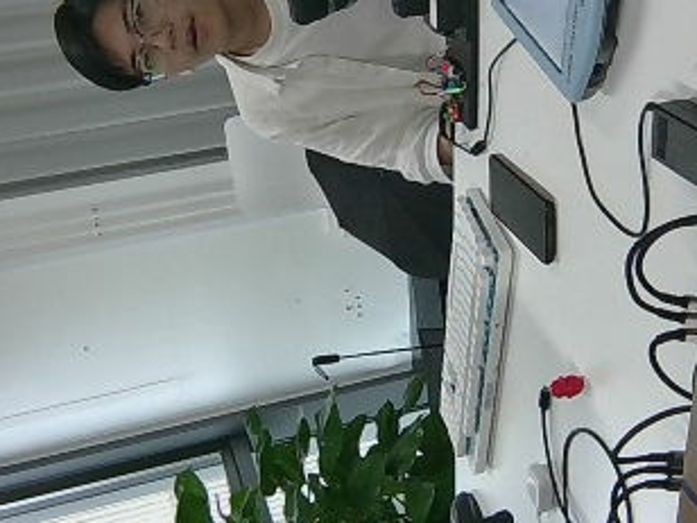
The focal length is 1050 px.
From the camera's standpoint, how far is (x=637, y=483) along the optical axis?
96.3 cm

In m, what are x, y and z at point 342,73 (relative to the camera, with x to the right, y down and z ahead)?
(-0.008, -0.283, 1.571)

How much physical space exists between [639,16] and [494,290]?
48.1cm

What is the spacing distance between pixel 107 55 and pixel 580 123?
27.57 inches

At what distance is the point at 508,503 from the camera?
56.16 inches

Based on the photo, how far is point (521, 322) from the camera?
1240 mm

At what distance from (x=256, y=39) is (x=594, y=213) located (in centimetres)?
71.6

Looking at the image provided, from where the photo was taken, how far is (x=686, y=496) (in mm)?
780

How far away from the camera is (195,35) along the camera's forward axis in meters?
1.427

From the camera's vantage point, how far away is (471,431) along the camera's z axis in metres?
1.446

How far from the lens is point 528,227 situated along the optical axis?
3.743 ft

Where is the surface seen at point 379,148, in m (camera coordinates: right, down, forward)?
(0.051, -0.187, 1.724)

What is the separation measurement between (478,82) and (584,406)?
39.4 centimetres

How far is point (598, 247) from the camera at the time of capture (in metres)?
0.994

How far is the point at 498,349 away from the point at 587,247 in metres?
0.328

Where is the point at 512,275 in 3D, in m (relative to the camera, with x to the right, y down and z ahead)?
(0.195, 0.016, 1.234)

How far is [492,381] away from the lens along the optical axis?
4.462 ft

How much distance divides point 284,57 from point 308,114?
106 millimetres
